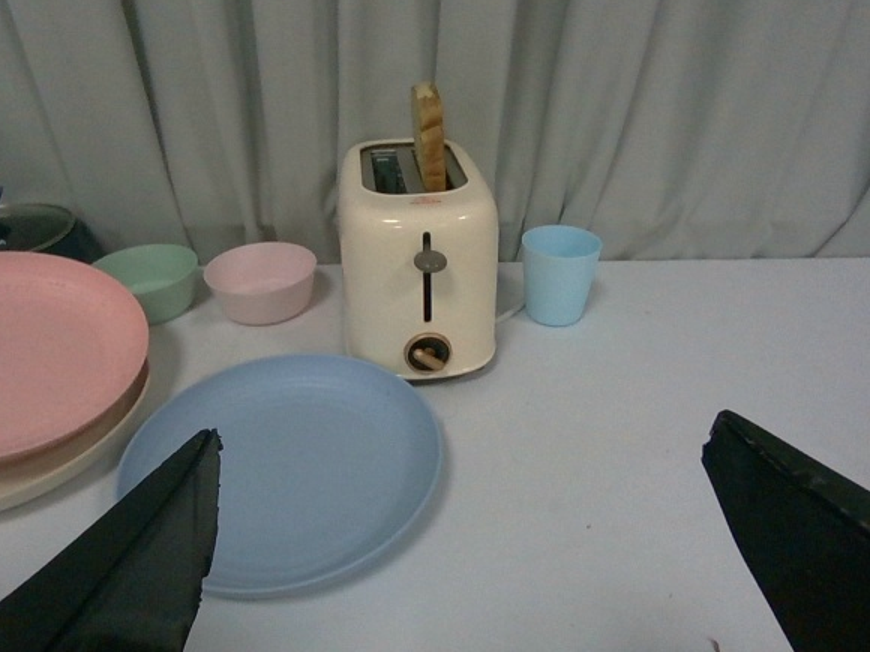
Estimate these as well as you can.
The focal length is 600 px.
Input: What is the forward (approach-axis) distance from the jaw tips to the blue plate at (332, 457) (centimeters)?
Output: Roughly 25.2 cm ahead of the tips.
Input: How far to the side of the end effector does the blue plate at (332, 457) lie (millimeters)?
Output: About 53 mm to the left, I think.
